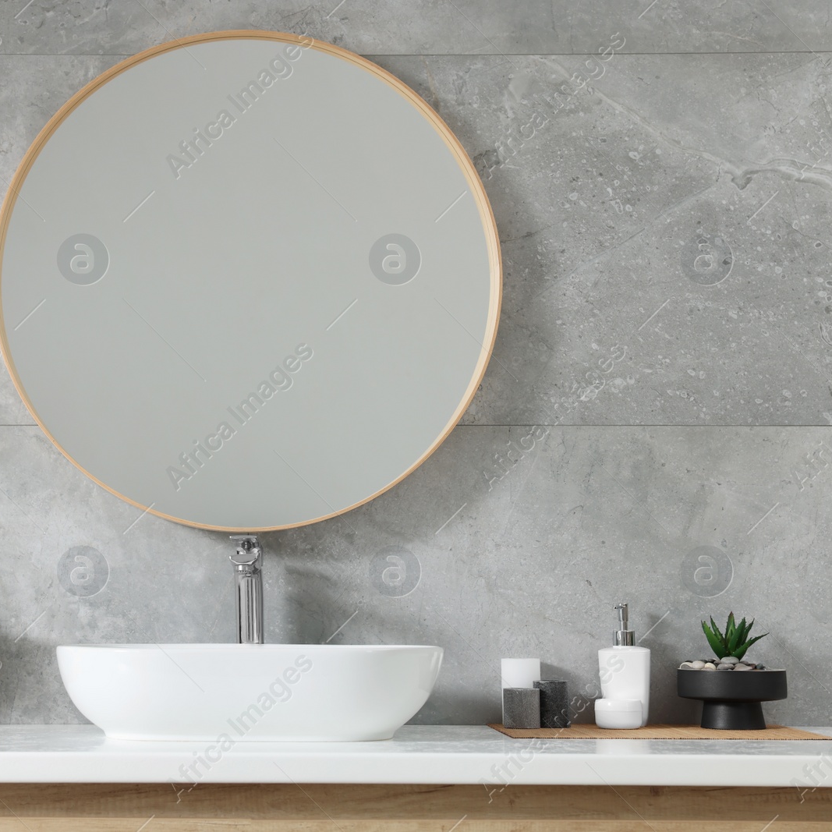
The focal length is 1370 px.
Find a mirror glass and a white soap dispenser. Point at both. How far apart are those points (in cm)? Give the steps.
Mirror glass: at (247, 280), depth ≈ 200.6 cm
White soap dispenser: at (624, 680), depth ≈ 186.2 cm
Difference across the image ≈ 75.7 cm
Depth difference = 200.6 − 186.2 = 14.4 cm
Distance = √(difference across the image² + depth difference²) = √(75.7² + 14.4²) = 77.1 cm
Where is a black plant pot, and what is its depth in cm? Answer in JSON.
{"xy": [732, 695], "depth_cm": 180.3}
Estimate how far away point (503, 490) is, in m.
1.984
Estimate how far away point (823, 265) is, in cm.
201.6
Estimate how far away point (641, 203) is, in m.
2.026
